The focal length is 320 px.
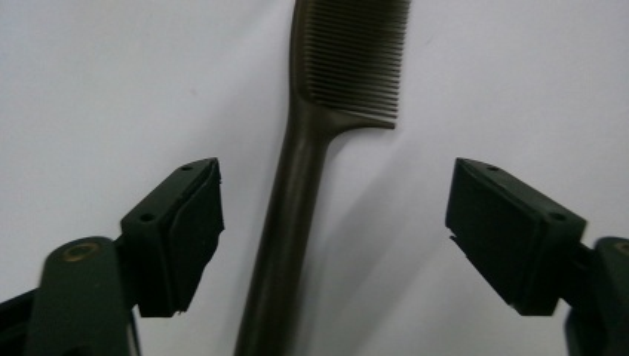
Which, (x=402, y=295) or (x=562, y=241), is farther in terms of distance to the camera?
(x=402, y=295)

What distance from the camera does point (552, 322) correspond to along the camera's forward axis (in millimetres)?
120

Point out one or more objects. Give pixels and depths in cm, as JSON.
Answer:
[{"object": "dark comb", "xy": [297, 200], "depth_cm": 13.0}, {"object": "white table cover", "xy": [97, 89], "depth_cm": 15.1}]

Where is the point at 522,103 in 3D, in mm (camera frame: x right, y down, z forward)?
(88, -31, 134)

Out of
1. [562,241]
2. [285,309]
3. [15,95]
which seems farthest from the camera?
[15,95]

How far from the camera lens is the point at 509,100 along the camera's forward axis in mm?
134

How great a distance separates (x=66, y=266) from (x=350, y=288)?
0.313ft

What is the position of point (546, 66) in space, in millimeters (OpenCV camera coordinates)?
(99, -48, 136)

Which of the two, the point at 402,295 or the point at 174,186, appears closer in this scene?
the point at 174,186

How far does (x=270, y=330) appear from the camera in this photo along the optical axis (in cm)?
12.3

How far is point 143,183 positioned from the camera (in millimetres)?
141

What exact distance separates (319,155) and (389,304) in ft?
0.216

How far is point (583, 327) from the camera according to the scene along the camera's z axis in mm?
62

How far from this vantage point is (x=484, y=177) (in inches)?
3.37

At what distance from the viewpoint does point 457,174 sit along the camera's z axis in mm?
96

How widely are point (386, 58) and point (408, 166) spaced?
0.161 ft

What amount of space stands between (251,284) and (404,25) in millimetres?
129

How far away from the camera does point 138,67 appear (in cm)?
15.0
